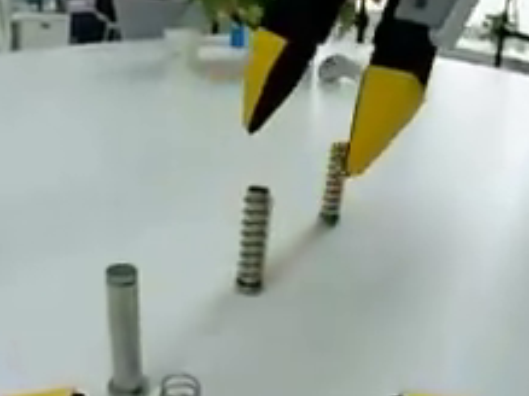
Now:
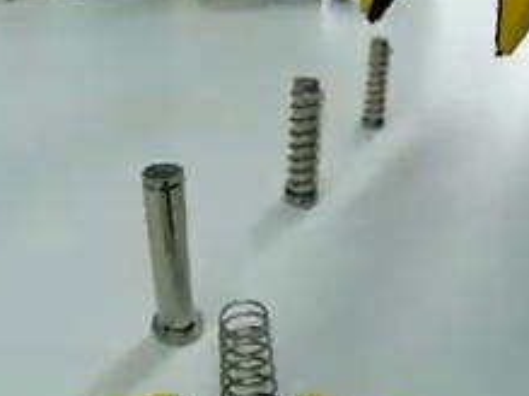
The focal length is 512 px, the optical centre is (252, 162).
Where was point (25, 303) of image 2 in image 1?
[4, 353]
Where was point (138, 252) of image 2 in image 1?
[103, 320]
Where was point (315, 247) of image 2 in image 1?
[256, 330]
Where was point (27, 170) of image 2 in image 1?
[15, 233]
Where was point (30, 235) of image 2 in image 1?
[12, 295]
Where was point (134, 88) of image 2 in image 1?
[119, 161]
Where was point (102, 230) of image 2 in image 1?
[75, 298]
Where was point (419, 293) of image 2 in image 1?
[338, 377]
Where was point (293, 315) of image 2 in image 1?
[225, 387]
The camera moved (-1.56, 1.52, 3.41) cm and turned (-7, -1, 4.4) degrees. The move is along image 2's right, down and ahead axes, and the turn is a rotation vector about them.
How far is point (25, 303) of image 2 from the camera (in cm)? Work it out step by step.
In image 1: (4, 353)
Lens distortion: too large to triangulate
Estimated depth ≈ 17.2 cm
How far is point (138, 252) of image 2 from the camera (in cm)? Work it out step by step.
In image 1: (103, 320)
Lens distortion: too large to triangulate
Estimated depth ≈ 20.4 cm
